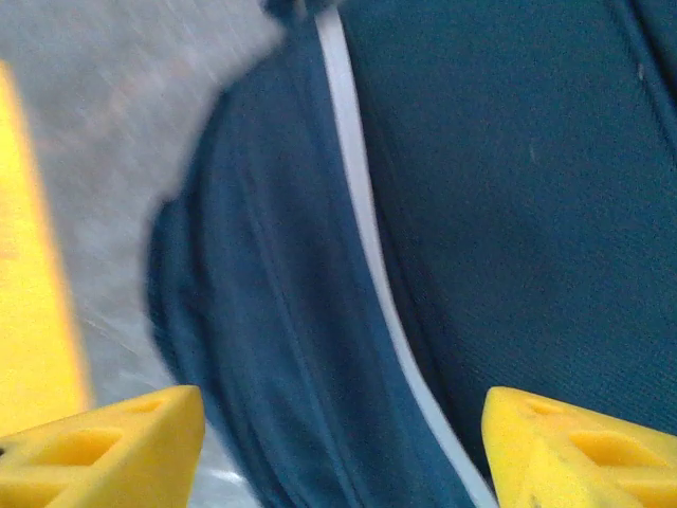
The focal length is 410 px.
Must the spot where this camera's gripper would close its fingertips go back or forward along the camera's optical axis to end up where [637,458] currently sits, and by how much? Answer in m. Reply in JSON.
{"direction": "back", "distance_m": 0.027}

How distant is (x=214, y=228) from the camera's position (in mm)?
201

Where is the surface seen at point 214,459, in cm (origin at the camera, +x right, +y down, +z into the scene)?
(-8.9, 14.5, 28.5)

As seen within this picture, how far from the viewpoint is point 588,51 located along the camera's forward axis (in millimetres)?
148

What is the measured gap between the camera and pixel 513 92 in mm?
152

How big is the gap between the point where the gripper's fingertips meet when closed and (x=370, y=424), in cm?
9.0

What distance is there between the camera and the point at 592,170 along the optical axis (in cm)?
15.0

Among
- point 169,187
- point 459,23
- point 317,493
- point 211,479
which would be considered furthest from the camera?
point 169,187

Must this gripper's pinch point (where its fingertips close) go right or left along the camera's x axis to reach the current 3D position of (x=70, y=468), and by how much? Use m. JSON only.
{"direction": "left", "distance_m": 0.040}

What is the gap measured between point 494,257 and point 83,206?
32.7cm

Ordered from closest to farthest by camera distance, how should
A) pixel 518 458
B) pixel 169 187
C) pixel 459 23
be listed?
pixel 518 458
pixel 459 23
pixel 169 187

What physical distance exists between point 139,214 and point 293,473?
0.24m

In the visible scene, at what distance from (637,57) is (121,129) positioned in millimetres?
347

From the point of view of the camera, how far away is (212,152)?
0.669 feet

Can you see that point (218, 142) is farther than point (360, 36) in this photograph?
Yes

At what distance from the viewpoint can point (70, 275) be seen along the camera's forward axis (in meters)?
0.33

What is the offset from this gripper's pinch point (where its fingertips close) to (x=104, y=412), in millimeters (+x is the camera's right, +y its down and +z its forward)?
(-45, -5, -18)

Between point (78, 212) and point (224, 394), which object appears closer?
point (224, 394)

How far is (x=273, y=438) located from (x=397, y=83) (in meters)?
0.16

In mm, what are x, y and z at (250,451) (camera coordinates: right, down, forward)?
(-43, 92, 189)

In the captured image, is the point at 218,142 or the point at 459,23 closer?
the point at 459,23

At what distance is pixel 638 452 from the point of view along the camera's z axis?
0.07 metres

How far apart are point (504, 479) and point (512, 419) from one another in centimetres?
1.5

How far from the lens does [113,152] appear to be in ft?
1.11

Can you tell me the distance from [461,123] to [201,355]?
156mm

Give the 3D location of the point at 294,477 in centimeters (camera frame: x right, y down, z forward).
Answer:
(-2.1, 10.0, 18.1)

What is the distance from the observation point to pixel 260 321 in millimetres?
192
